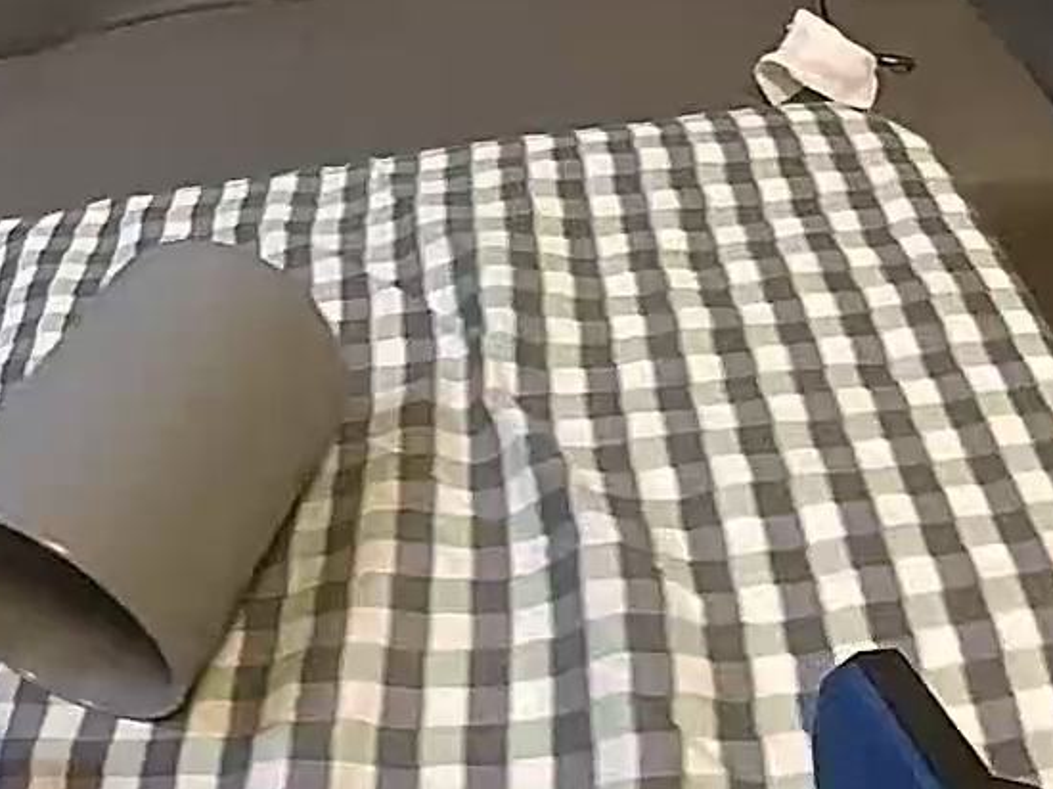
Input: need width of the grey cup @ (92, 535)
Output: Approximately 0.069 m
